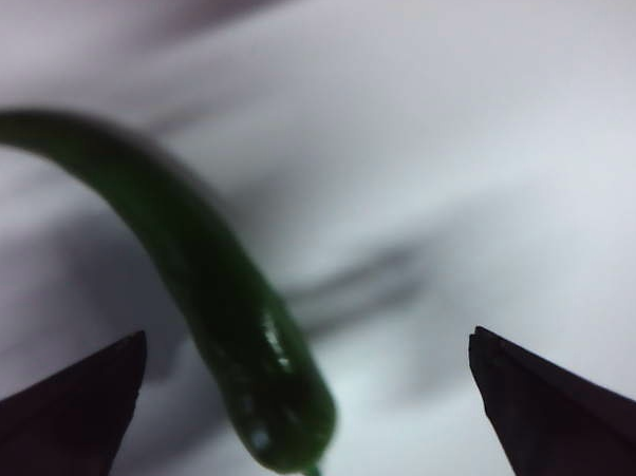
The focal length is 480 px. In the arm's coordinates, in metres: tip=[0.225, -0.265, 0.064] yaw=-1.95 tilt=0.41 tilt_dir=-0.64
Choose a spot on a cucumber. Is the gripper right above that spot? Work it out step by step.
Cucumber: pixel (229, 323)
Where the gripper would land: (300, 331)
Offset right in the picture: about -0.023 m
Offset up in the picture: about 0.004 m
Picture right, in the arm's axes = (cos(yaw), sin(yaw)) = (cos(-1.95), sin(-1.95)) = (-0.370, -0.929)
Picture up, in the arm's axes = (-sin(yaw), cos(yaw)) = (0.929, -0.370)
Move = offset right * picture right + offset up * picture up = -0.023 * (-0.370, -0.929) + 0.004 * (0.929, -0.370) = (0.012, 0.020) m
New position = tip + move = (0.225, -0.265) + (0.012, 0.020) = (0.237, -0.245) m
Distance to move = sqrt(0.012^2 + 0.020^2) = 0.023 m
Lined up (within 0.02 m)? 0.023 >= 0.02, so no
